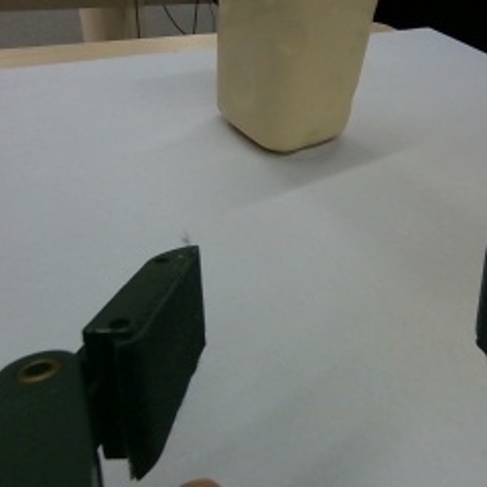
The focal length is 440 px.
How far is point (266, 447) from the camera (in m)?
0.166
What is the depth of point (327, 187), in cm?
30.2
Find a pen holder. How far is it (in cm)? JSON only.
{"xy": [289, 41], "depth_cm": 25.9}
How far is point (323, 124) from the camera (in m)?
0.320
